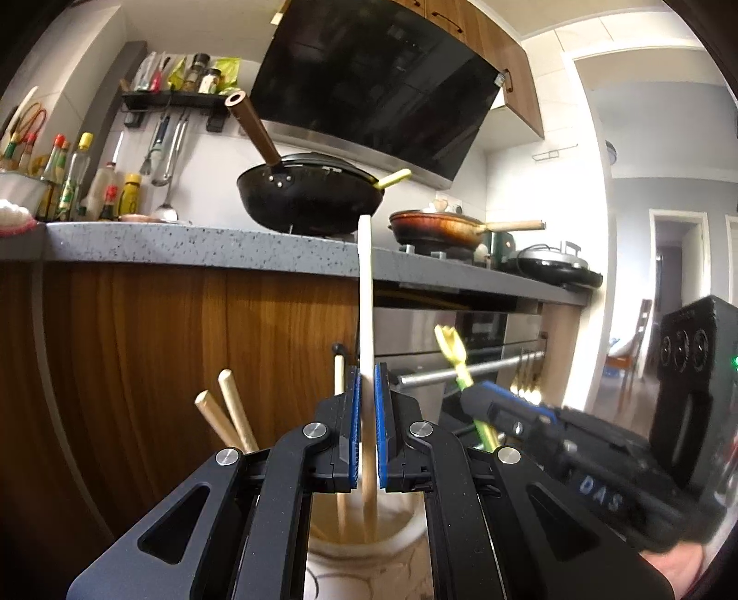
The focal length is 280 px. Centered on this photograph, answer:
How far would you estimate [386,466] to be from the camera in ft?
0.221

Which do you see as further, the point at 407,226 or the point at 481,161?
the point at 481,161

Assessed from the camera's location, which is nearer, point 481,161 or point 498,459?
point 498,459

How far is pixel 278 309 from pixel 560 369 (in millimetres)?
1007

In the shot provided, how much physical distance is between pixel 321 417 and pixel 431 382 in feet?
1.270

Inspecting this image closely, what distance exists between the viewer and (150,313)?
0.261m

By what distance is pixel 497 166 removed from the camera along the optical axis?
4.198 feet

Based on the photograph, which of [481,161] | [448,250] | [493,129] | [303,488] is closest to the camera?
[303,488]

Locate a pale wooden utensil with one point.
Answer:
(366, 296)

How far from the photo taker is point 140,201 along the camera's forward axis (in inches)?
23.66

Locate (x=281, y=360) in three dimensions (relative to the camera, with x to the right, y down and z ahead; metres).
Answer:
(-0.116, 0.072, 0.356)

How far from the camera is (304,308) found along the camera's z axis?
14.33 inches

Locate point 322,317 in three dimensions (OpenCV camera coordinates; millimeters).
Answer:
(-63, 16, 379)

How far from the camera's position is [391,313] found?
0.436 meters

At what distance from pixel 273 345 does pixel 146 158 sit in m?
0.754

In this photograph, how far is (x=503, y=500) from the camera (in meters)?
0.051

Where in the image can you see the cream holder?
[369, 540]

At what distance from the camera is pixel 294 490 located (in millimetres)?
54

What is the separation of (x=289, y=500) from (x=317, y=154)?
61.9cm
